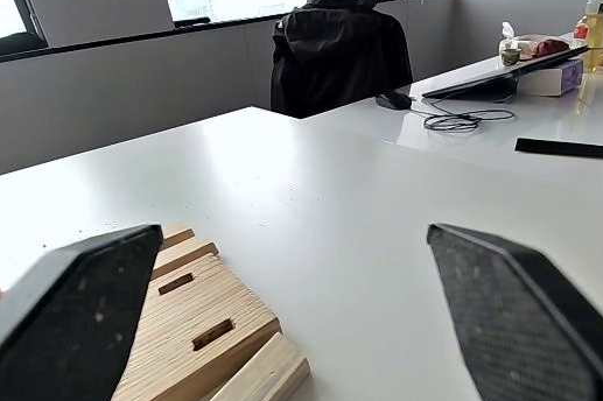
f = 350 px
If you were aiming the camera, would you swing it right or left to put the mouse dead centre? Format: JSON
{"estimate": "right"}

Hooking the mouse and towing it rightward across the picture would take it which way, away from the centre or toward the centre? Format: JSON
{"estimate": "away from the centre"}

